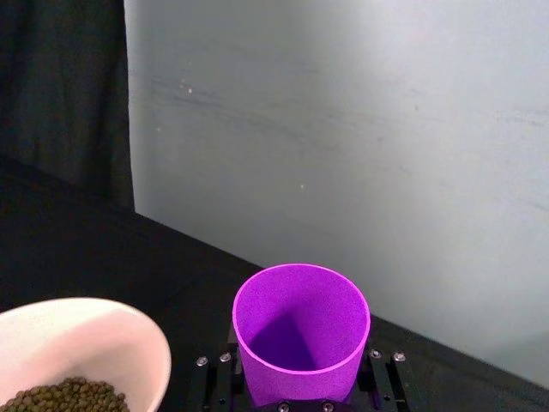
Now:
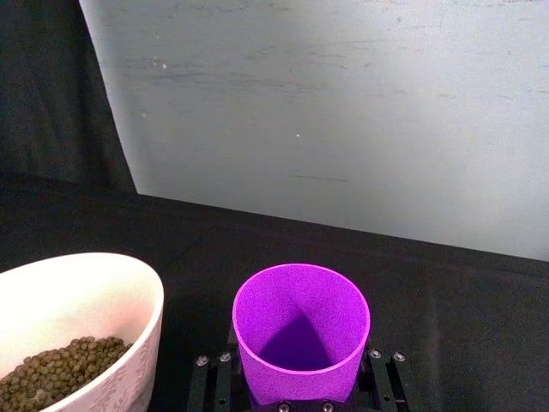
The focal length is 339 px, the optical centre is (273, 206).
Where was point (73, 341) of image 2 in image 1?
[66, 380]
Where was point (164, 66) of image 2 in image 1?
[189, 91]
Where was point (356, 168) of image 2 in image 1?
[350, 229]
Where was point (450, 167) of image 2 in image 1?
[437, 249]
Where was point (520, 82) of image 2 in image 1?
[512, 190]
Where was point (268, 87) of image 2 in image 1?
[284, 135]
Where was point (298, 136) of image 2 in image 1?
[302, 186]
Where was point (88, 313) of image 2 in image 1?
[87, 355]
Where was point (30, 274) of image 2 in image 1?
[43, 311]
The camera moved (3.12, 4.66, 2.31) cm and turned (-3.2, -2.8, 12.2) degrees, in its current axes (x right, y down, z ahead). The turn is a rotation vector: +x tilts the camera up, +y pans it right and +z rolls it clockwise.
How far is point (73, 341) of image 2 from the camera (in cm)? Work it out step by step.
Match in image 1: (66, 380)
Lens distortion: small
Without the rotation = (66, 380) rotated by (3.2, 2.8, -12.2) degrees = (130, 388)
Parallax in x = 130 - 73 = 57 px
Pixels from centre = 130 - 273 = -143 px
Depth = (focal length · move right - pixels from centre · move ahead) / parallax = (339 · 3.12 - (-143) · 2.31) / 57 = (1057.68 - (-330.33)) / 57 = 1388.01 / 57 = 24.4 cm
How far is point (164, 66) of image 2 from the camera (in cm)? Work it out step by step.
Match in image 1: (189, 91)
Lens distortion: small
Without the rotation = (189, 91) rotated by (3.2, 2.8, -12.2) degrees = (180, 90)
Parallax in y = 90 - 66 = 24 px
Pixels from centre = 90 - 206 = -116 px
Depth = (focal length · move down - pixels from centre · move ahead) / parallax = (339 · 4.66 - (-116) · 2.31) / 24 = (1579.74 - (-267.96)) / 24 = 1847.7 / 24 = 77.0 cm
